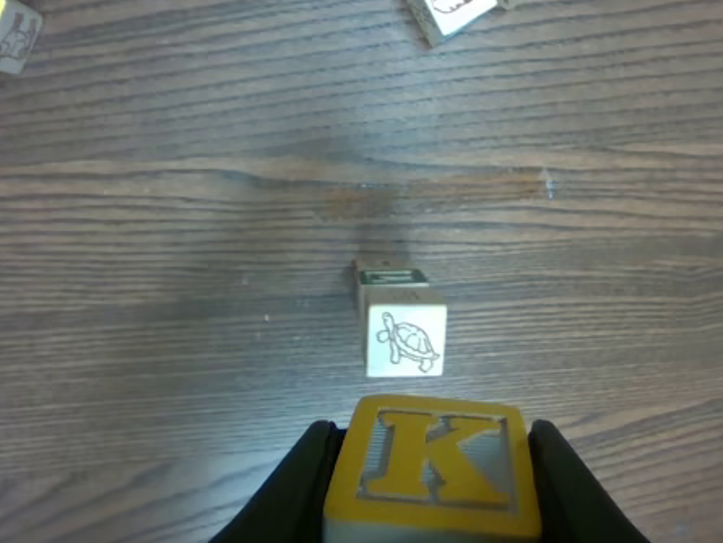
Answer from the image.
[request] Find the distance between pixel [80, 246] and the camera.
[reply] About 275 mm.
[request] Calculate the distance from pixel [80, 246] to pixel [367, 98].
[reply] I'd say 160 mm.
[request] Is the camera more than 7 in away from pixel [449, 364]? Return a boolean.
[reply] true
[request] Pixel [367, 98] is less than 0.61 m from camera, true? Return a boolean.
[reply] true
